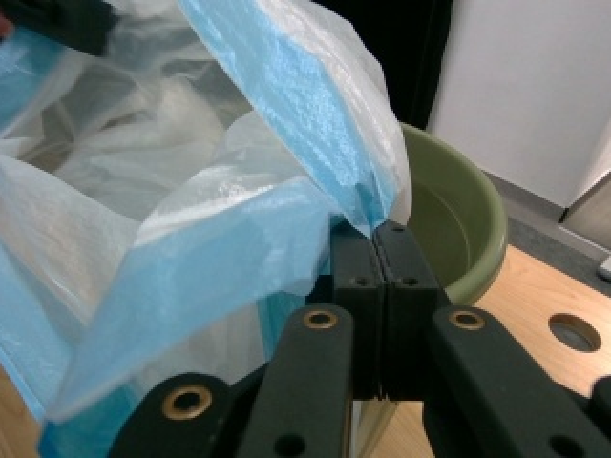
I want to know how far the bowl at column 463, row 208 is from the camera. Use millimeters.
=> 241 mm.
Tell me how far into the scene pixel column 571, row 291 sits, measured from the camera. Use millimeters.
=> 445 mm.
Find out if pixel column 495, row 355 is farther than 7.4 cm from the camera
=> No.
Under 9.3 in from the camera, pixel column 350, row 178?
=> Yes.
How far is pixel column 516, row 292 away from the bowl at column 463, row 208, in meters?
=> 0.25 m.
